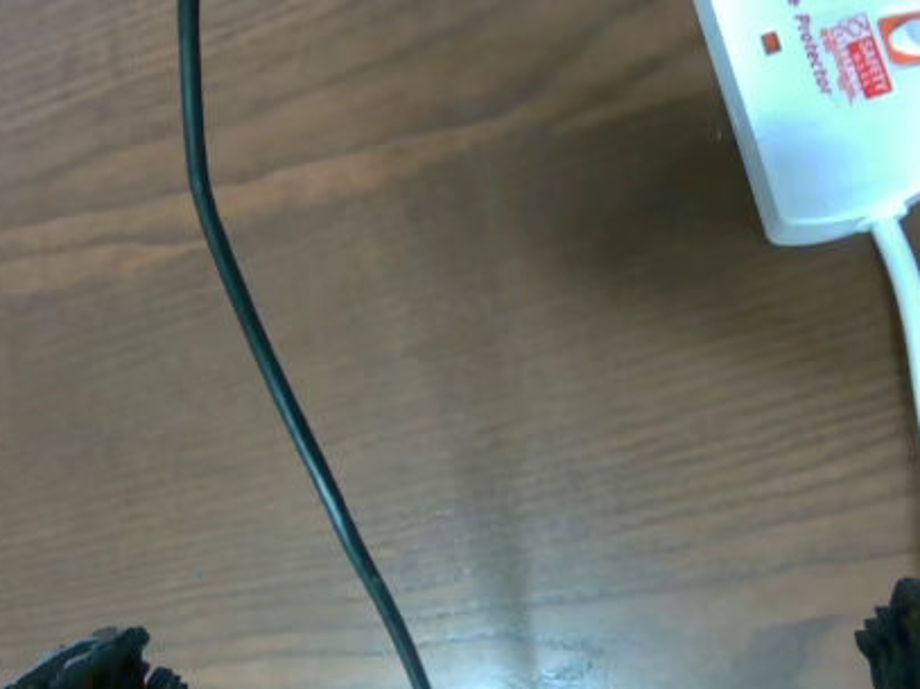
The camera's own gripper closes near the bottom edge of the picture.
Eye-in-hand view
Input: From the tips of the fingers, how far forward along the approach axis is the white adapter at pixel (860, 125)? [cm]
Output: 15.9
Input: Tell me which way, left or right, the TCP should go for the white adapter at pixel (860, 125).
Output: right
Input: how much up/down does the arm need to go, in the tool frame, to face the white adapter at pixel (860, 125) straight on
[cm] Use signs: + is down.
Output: -5.7
